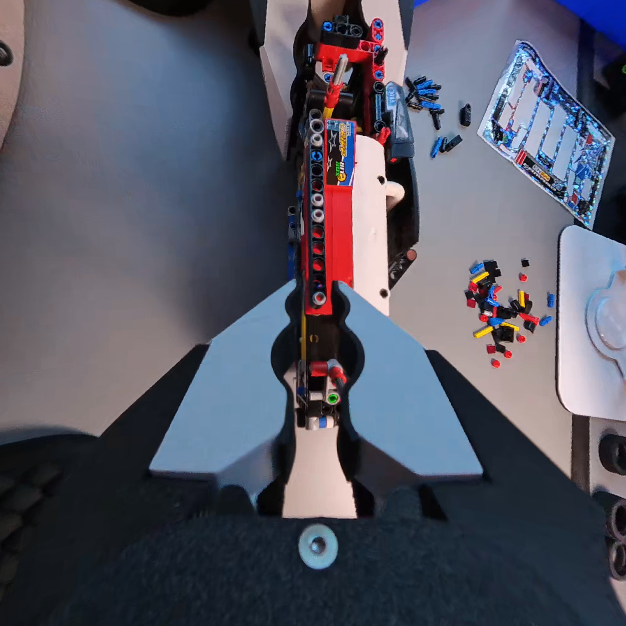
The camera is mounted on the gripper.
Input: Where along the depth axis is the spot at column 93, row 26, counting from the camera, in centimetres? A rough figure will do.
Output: 26 centimetres.
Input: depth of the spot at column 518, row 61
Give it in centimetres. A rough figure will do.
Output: 40 centimetres.
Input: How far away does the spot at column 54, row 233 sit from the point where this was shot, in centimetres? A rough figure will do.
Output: 23 centimetres.
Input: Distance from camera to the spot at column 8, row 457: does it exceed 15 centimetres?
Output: Yes.
